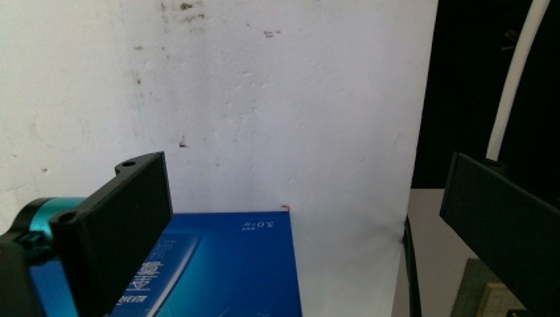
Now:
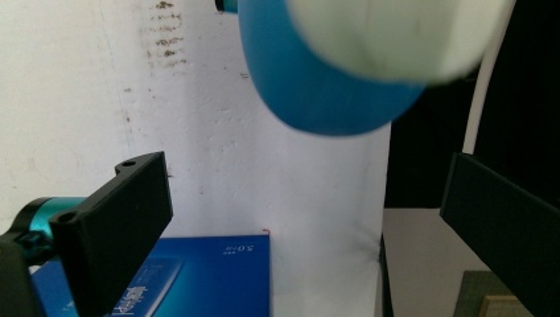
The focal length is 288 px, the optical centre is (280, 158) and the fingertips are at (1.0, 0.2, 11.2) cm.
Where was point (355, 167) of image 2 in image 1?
[384, 138]
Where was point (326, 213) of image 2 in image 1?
[351, 189]
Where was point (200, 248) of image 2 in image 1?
[216, 224]
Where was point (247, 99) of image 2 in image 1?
[271, 61]
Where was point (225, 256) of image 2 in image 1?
[243, 233]
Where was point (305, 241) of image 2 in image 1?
[327, 219]
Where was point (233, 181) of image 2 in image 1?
[252, 152]
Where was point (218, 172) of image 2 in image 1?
[236, 142]
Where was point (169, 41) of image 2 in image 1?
out of view
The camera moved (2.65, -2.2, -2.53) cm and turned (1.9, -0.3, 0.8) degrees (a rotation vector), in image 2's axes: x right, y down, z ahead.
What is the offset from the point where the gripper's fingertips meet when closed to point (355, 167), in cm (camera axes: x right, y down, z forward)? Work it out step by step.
Same point in image 1: (384, 138)
Lens distortion: small
With the camera's turn undone = (384, 138) rotated by (-1.9, 0.3, -0.8) degrees = (385, 146)
Parallax in x = 385 - 355 = 30 px
Pixels from centre = 385 - 280 = 105 px
Depth = (focal length * move right - pixels from centre * move ahead) / parallax = (288 * 2.65 - 105 * (-2.53)) / 30 = (763.2 - (-265.65)) / 30 = 1028.85 / 30 = 34.3 cm
Right of the camera = (x - centre x) * depth / focal length = (355 - 280) * 34.3 / 288 = 8.9 cm
Down from the camera = (y - centre y) * depth / focal length = (167 - 158) * 34.3 / 288 = 1.1 cm
Offset = (right, down, depth) - fingertips = (8.9, 1.1, 34.3) - (1.0, 0.2, 11.2) = (7.9, 0.9, 23.1) cm
Is that point where the fingertips would close? no
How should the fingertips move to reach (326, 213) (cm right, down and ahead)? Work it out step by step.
Same point in image 1: (351, 189)
Lens distortion: small
With the camera's turn undone = (351, 189) rotated by (-1.9, 0.3, -0.8) degrees = (353, 198)
Parallax in x = 353 - 326 = 27 px
Pixels from centre = 353 - 280 = 73 px
Depth = (focal length * move right - pixels from centre * move ahead) / parallax = (288 * 2.65 - 73 * (-2.53)) / 27 = (763.2 - (-184.69)) / 27 = 947.89 / 27 = 35.1 cm
Right of the camera = (x - centre x) * depth / focal length = (326 - 280) * 35.1 / 288 = 5.6 cm
Down from the camera = (y - centre y) * depth / focal length = (213 - 158) * 35.1 / 288 = 6.7 cm
Offset = (right, down, depth) - fingertips = (5.6, 6.7, 35.1) - (1.0, 0.2, 11.2) = (4.6, 6.5, 23.9) cm
Is that point where the fingertips would close? no
